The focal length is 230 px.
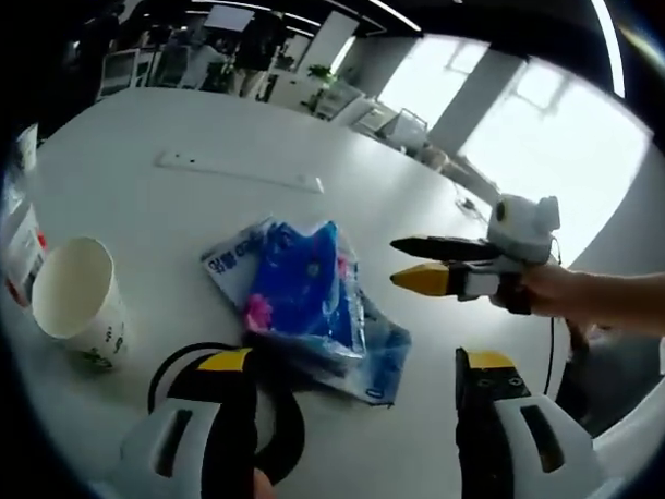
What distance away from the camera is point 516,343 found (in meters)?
0.343

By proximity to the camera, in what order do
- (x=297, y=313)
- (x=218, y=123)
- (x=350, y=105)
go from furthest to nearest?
(x=350, y=105)
(x=218, y=123)
(x=297, y=313)

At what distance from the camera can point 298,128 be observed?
2.047 feet

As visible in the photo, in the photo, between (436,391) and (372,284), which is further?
(372,284)

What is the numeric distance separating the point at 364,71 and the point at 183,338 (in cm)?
552.4

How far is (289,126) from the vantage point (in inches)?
23.67

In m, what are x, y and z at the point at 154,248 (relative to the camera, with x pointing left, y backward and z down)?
(0.183, -0.185, -0.002)

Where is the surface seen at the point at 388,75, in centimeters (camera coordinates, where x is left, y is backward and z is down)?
(-96.9, -331.1, -324.8)

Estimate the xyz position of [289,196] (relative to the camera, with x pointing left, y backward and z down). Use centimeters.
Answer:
(6.7, -34.8, -8.2)

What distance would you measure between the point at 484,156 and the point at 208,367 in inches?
106.32

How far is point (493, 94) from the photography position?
168.4 centimetres

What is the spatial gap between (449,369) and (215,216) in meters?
0.348

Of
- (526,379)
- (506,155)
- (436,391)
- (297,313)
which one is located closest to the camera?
(297,313)

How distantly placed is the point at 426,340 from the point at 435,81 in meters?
3.691

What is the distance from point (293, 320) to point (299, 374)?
44 millimetres

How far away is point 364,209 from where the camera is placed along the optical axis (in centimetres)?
42.4

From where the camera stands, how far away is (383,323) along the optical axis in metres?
0.236

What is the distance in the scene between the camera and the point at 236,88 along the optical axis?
186.9cm

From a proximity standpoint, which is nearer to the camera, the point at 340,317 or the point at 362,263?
the point at 340,317

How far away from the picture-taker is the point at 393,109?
3244 mm

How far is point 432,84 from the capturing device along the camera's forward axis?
2.540 metres

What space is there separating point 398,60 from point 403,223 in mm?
4450

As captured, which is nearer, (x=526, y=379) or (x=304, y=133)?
(x=526, y=379)
